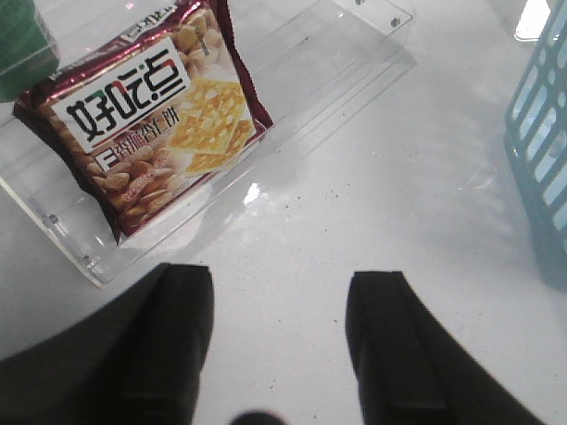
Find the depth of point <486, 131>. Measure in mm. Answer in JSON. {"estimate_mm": 388}
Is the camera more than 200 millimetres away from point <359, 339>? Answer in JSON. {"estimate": false}
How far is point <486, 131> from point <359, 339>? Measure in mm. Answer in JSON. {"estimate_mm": 341}
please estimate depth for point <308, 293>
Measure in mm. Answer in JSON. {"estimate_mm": 326}
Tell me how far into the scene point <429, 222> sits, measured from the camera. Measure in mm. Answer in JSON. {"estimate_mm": 350}
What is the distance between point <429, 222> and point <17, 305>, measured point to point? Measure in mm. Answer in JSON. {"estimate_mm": 306}
